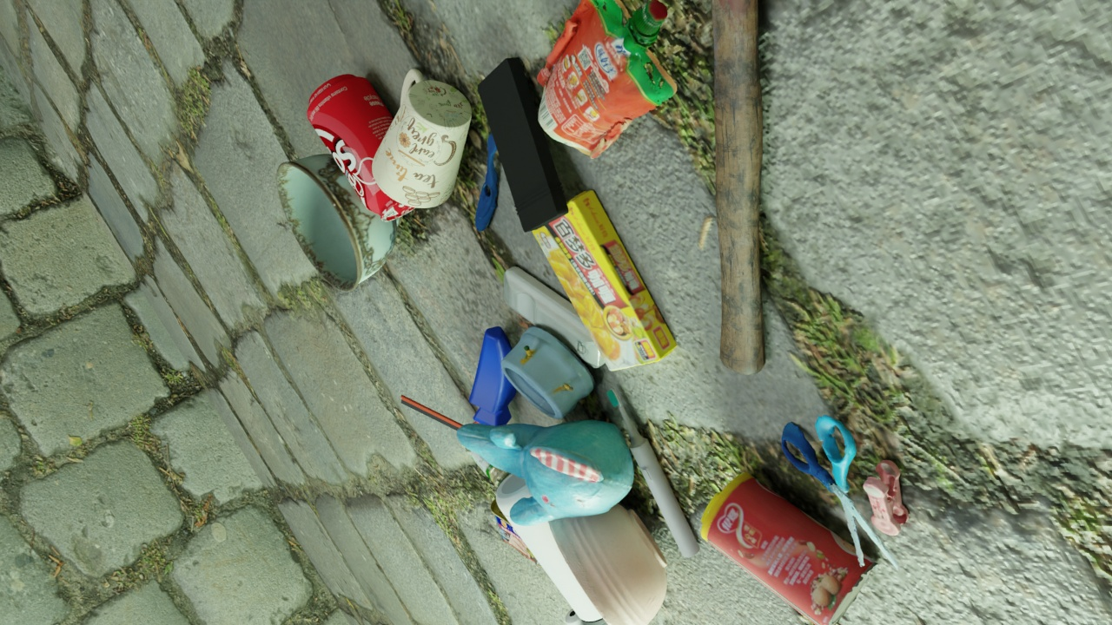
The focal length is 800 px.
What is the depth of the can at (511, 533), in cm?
101.5
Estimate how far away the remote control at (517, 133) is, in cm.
66.2
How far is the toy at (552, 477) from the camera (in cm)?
78.3
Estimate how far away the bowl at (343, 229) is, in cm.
91.0
